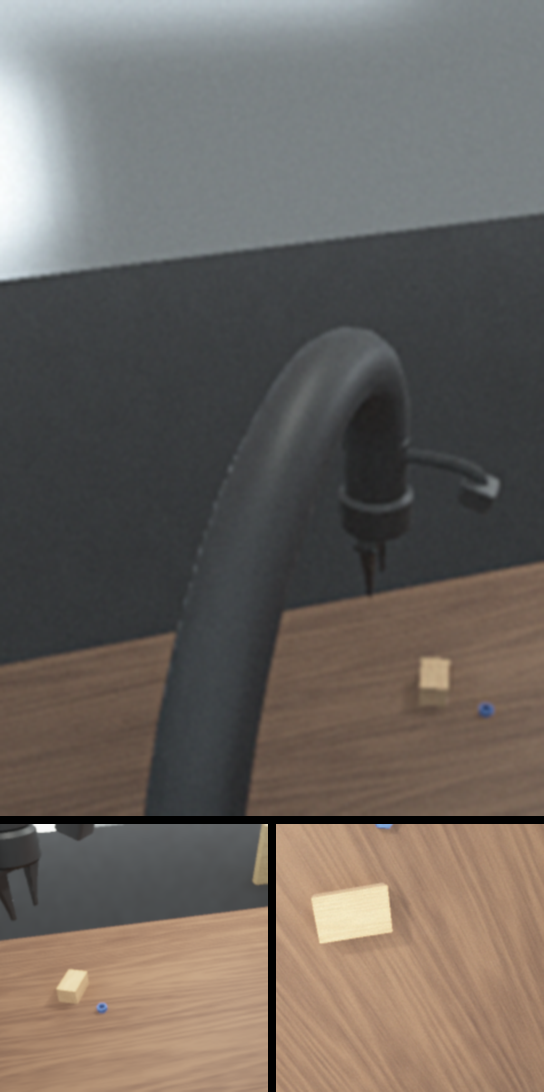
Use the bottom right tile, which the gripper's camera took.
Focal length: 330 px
distance from camera to the block at (352,912) - 8.1 in
pixel (491,860) camera distance - 9.4 in
farther object (pixel (483,991) | pixel (452,848)) - pixel (483,991)
